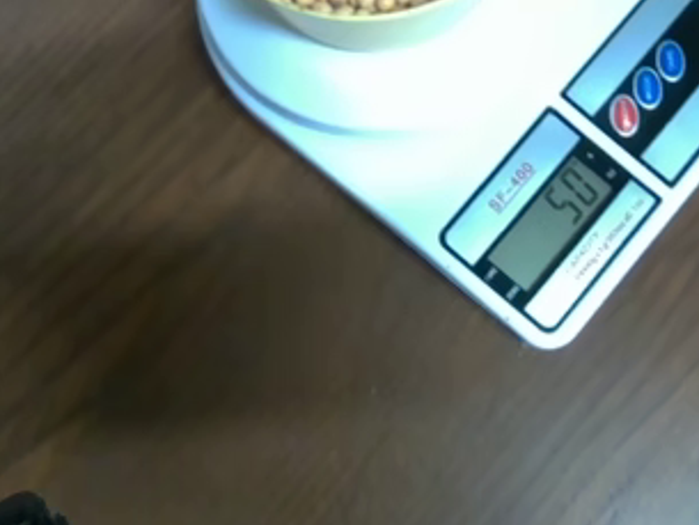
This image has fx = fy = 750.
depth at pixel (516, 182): 0.27 meters
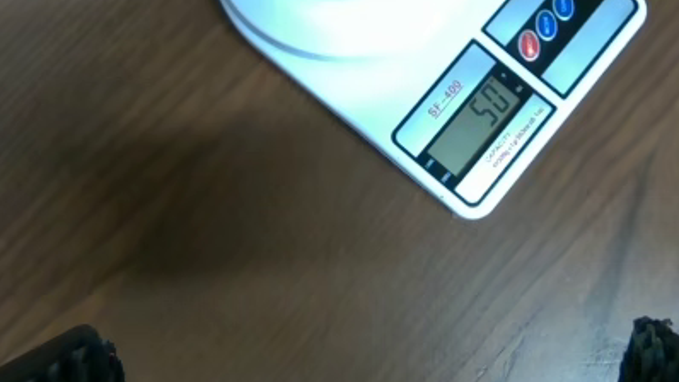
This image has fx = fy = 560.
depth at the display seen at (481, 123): 0.27 meters
